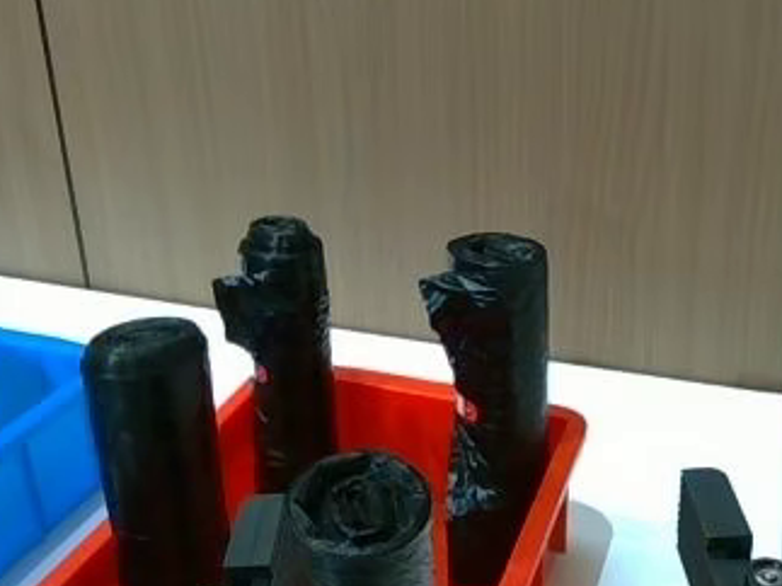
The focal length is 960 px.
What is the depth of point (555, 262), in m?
0.626
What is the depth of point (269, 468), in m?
0.476
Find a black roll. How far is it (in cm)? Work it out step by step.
Pixel: (146, 366)
Edge pixels: (102, 472), (220, 458)
Apparent size = sqrt((220 - 102)^2 + (472 - 458)^2) = 119 px
True size: about 4.2 cm
Depth = focal length * true size / apparent size = 960 * 4.2 / 119 = 33.9 cm
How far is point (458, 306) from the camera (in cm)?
41.1
